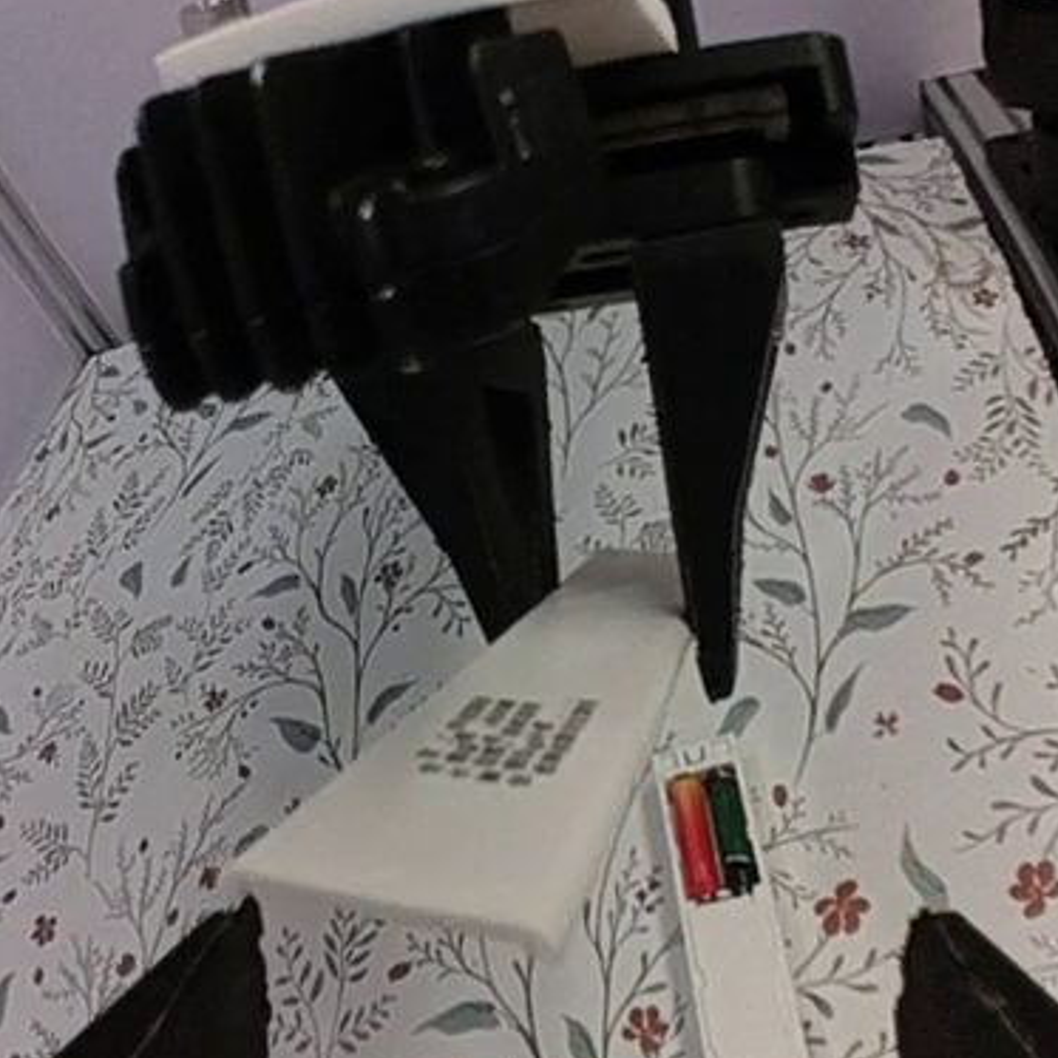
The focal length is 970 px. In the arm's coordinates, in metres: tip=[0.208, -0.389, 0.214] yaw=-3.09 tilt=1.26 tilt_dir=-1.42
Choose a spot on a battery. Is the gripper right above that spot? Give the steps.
Battery: at (721, 784)
Spot straight below the gripper: (584, 966)
Gap right in the picture ≈ -0.012 m, after correcting for the viewing angle (in raw pixels, the point is right of the landing spot)
Gap up in the picture ≈ 0.118 m
Picture right, in the arm's axes = (cos(yaw), sin(yaw)) = (cos(-3.09), sin(-3.09)) = (-0.999, -0.052)
Picture up, in the arm's axes = (-sin(yaw), cos(yaw)) = (0.052, -0.999)
Move = gap right × picture right + gap up × picture up = -0.012 × (-0.999, -0.052) + 0.118 × (0.052, -0.999) = (0.018, -0.117) m
Goal = tip + move = (0.208, -0.389) + (0.018, -0.117) = (0.226, -0.506) m
Distance to move = √(0.018² + (-0.117)²) = 0.118 m
Lined up (within 0.02 m)? 0.118 ≥ 0.02, so no
